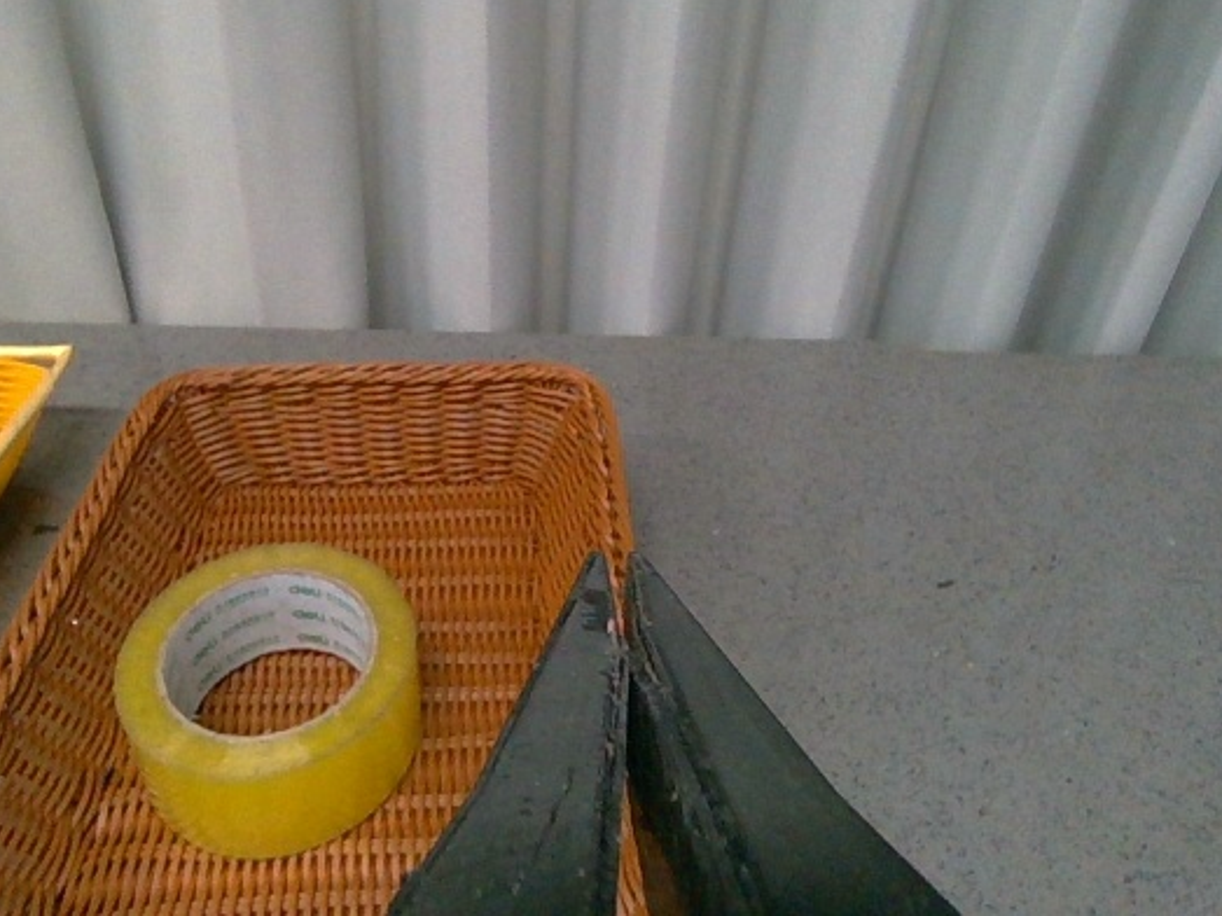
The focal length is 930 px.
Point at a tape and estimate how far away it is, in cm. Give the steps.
Position in the image: (276, 793)
Edges: (134, 755), (414, 643)
Apparent size = √((414 - 134)² + (755 - 643)²) = 302 px
Real size ≈ 10.2 cm
Depth = focal length × real size / apparent size = 930 × 10.2 / 302 = 31.4 cm
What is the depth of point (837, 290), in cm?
65.3
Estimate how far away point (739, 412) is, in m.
0.597
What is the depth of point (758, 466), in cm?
54.7
